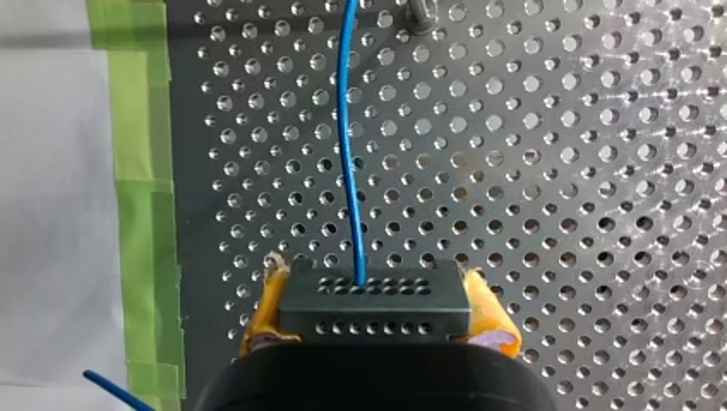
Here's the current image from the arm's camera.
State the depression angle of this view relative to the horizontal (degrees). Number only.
77

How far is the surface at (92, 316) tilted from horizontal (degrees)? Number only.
5

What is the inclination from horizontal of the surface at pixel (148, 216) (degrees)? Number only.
1

